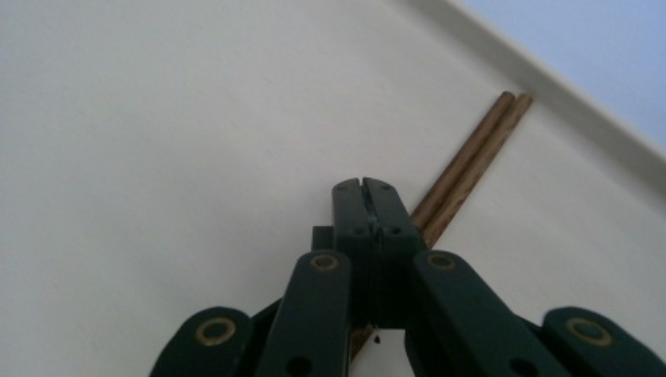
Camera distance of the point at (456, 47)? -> 13 cm from the camera.
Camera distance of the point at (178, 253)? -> 12 cm from the camera.
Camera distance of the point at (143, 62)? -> 14 cm from the camera.
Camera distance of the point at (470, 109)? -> 13 cm from the camera.
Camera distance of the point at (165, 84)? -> 13 cm from the camera.
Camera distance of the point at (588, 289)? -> 11 cm from the camera.
